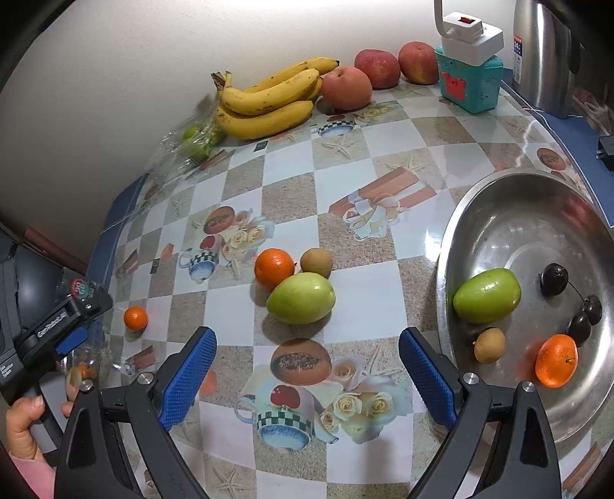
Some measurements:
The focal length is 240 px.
- When passing the tangerine located at column 273, row 265 over to the large green fruit located at column 489, row 295, does the object travel leftward in the photo?
- No
- Which direction should the large green fruit located at column 489, row 295 be pushed, away from the camera or toward the camera, so it ends up the same distance from the lens as the tangerine located at column 273, row 265?
- Away from the camera
- If the arm drove the camera straight at either of the tangerine located at column 273, row 265 or the large green fruit located at column 489, row 295 at the same speed, which would leave less time to stop before impact?
- The large green fruit
